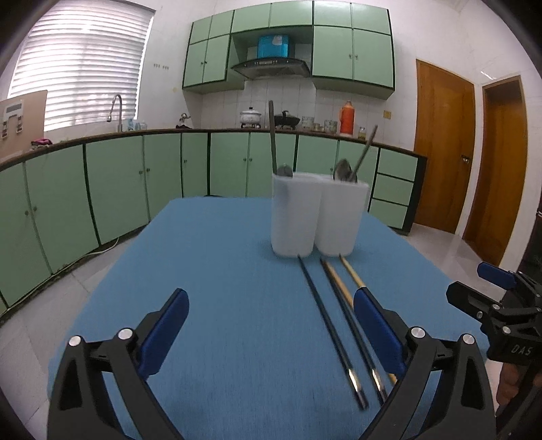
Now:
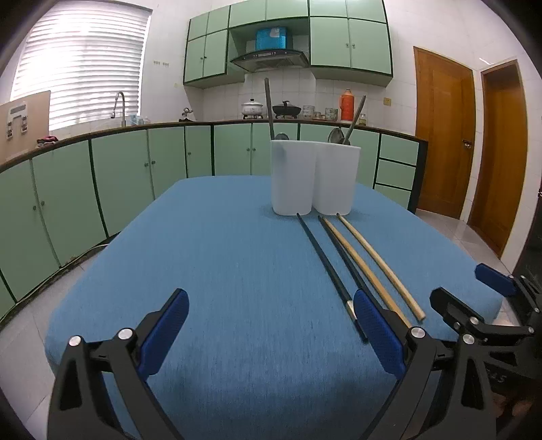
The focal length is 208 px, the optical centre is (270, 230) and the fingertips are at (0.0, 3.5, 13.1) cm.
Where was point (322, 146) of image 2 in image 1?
[328, 185]
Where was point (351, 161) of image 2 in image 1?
[358, 200]
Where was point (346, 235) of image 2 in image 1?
[348, 284]
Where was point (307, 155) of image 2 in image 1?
[312, 195]
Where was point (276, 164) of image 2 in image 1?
[280, 204]
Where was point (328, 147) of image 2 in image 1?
[334, 186]
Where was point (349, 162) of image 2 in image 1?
[355, 202]
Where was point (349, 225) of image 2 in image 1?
[352, 271]
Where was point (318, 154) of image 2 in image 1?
[323, 193]
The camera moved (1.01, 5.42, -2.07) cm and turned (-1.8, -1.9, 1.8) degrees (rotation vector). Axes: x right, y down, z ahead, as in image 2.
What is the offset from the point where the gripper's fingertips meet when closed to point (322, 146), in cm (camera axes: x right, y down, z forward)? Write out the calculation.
Match in image 1: (328, 185)
Lens distortion: too large to triangulate
Depth by eye ≈ 29.6 cm
Right of the camera ≈ 7.9 cm
Down from the camera ≈ -13.0 cm
From the fingertips = (right, down, depth) - fingertips = (7.9, -13.0, 29.6) - (0.0, 3.5, 13.1) = (7.9, -16.5, 16.5) cm
Between the fingers? no
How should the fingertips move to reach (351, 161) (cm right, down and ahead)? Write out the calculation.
Match in image 1: (358, 200)
Lens distortion: too large to triangulate
Depth by eye ≈ 30.6 cm
Right of the camera ≈ 13.1 cm
Down from the camera ≈ -11.2 cm
From the fingertips = (right, down, depth) - fingertips = (13.1, -11.2, 30.6) - (0.0, 3.5, 13.1) = (13.1, -14.7, 17.5) cm
Between the fingers? no
